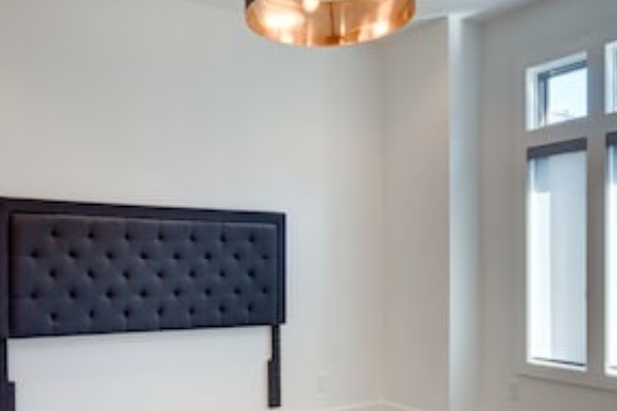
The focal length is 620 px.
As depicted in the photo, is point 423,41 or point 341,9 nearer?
point 341,9

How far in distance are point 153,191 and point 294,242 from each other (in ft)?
3.64

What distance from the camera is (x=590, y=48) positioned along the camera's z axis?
3.98 meters

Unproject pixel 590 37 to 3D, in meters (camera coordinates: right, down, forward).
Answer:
(1.65, -0.97, 3.99)

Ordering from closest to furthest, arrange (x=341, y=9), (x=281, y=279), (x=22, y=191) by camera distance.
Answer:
1. (x=341, y=9)
2. (x=22, y=191)
3. (x=281, y=279)

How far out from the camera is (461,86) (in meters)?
4.50

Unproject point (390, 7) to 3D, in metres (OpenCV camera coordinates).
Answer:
(0.27, -0.68, 2.28)

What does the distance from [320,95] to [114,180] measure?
66.8 inches

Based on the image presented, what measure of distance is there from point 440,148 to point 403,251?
0.78 m

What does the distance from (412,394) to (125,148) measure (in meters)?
2.65

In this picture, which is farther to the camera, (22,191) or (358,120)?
(358,120)

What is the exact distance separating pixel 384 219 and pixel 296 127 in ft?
3.28

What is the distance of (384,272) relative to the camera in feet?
15.6

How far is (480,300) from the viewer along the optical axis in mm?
4448

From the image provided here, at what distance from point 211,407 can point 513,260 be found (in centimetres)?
224

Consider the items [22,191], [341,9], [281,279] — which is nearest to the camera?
[341,9]

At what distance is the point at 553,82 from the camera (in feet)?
14.2

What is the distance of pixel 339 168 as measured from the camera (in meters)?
4.64

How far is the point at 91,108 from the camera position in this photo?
357 cm

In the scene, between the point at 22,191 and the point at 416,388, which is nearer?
the point at 22,191

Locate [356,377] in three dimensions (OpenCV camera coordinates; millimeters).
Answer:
(349, 1296, 4553)

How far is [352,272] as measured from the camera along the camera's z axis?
4623mm

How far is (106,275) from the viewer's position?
11.2ft
